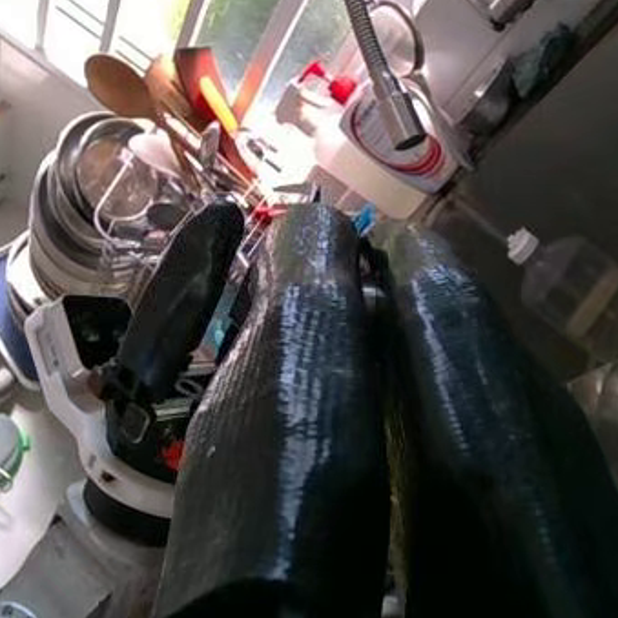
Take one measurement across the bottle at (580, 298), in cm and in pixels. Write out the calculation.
Physical size ~ 7.6 cm
Endpoints: (557, 328), (611, 262)
Size in the image = sqrt((611 - 557)**2 + (328 - 262)**2) = 85 px
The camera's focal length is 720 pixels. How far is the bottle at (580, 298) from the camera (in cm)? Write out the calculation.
Distance from the camera = focal length * physical size / size in the image = 720 * 7.6 / 85 = 64.4 cm
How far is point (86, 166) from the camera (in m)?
0.922
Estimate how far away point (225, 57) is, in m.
0.971
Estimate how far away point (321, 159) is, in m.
0.865
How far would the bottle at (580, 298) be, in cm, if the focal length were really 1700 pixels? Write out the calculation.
Distance from the camera = focal length * physical size / size in the image = 1700 * 7.6 / 85 = 152.0 cm
